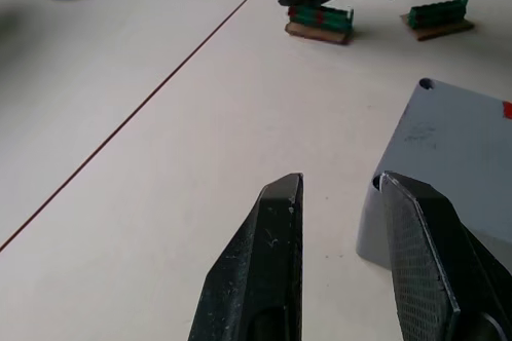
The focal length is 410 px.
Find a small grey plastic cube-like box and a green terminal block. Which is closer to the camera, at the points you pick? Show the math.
Small grey plastic cube-like box: at (511, 164), depth ~ 15.8 cm
Green terminal block: at (449, 11), depth ~ 30.1 cm
Comparison: 15.8 < 30.1
Answer: small grey plastic cube-like box
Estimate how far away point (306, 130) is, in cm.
24.6
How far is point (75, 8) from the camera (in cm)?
32.4
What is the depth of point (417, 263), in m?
0.073
